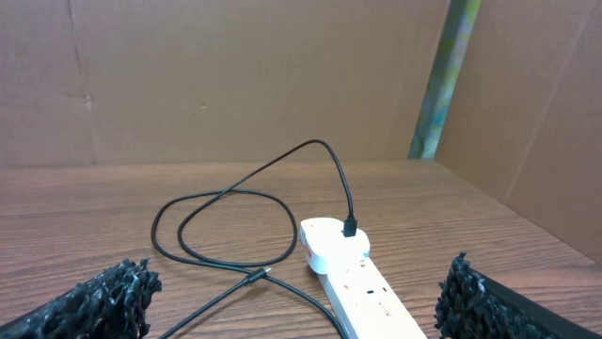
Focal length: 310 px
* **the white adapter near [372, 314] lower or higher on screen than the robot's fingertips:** Lower.
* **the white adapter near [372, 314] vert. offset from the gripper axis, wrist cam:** Down 16.8 centimetres.
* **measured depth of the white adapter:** 28.0 centimetres.
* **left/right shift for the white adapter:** Right 6.8 centimetres.
